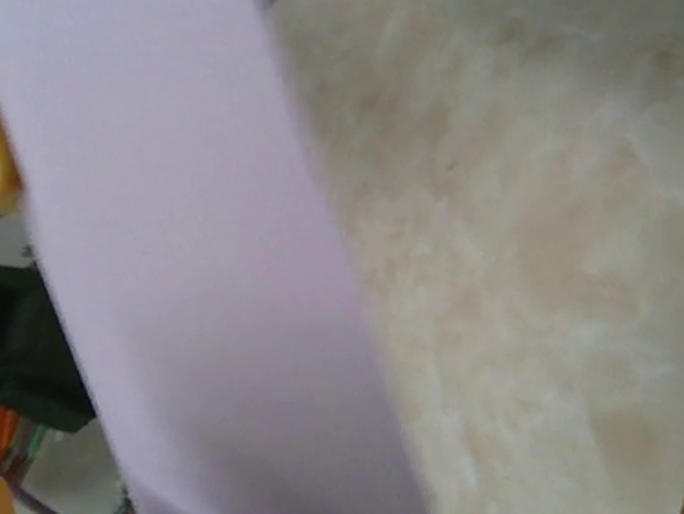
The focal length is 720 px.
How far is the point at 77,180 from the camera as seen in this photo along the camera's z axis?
0.098m

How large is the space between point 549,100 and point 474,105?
0.050 m

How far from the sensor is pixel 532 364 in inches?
10.38

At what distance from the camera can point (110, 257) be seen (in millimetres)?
100

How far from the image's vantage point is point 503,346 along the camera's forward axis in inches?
10.99

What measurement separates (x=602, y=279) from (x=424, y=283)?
3.89 inches

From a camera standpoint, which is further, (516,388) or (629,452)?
(516,388)

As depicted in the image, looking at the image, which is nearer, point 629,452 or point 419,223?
point 629,452

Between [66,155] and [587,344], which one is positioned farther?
[587,344]

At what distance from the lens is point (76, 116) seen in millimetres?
92

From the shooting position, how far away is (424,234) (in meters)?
0.346

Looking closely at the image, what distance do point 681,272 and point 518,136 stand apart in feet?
0.354

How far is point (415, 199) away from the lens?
1.183ft

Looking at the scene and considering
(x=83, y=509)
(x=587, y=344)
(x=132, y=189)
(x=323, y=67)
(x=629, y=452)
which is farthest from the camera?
(x=83, y=509)

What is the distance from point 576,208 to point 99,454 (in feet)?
1.739

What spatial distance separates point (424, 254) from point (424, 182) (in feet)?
0.133

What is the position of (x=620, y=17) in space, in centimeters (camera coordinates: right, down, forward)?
(11.0, -9.4, 28.1)

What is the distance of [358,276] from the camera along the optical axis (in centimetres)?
38.3

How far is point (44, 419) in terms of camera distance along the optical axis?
437 mm

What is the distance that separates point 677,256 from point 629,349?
0.033m

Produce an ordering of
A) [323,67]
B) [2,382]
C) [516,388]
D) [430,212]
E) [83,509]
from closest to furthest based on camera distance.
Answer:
[516,388], [430,212], [2,382], [323,67], [83,509]

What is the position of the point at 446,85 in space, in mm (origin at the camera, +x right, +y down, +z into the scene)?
(54, -89, 371)

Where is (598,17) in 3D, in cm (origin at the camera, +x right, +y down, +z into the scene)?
(10.5, -9.8, 29.1)
